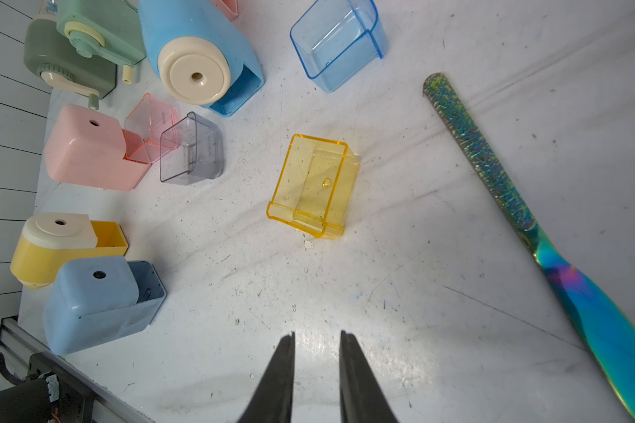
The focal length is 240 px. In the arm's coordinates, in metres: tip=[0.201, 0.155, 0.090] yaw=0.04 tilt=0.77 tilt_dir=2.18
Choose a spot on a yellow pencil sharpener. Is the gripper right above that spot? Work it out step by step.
Yellow pencil sharpener: pixel (60, 236)
Where the gripper would land: (371, 308)
Error right in the image: about -0.300 m
Error up in the image: about 0.047 m
Image right, in the arm's axes = (cos(yaw), sin(yaw)) = (cos(0.04), sin(0.04)) = (0.999, 0.040)
Image up, in the arm's axes = (-sin(yaw), cos(yaw)) = (-0.040, 0.999)
Move = error right * image right + error up * image up = -0.300 * (0.999, 0.040) + 0.047 * (-0.040, 0.999) = (-0.302, 0.035) m
Target = tip + move = (0.201, 0.155) + (-0.302, 0.035) = (-0.101, 0.190) m
Length of the move = sqrt((-0.302)^2 + 0.035^2) = 0.304 m
Lined up (within 0.02 m)? 0.304 >= 0.02, so no
